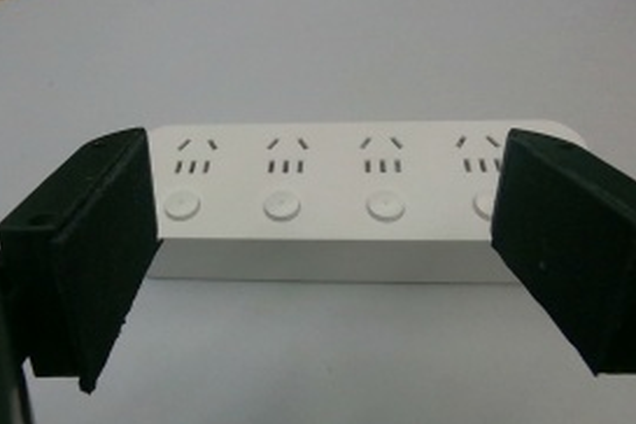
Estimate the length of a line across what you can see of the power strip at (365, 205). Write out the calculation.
Real size ~ 7.2 cm
Opposite edges: (365, 124), (365, 280)
Apparent size = 280 - 124 = 156 px
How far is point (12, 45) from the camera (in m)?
0.373
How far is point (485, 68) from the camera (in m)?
0.305
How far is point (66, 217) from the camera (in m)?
0.076
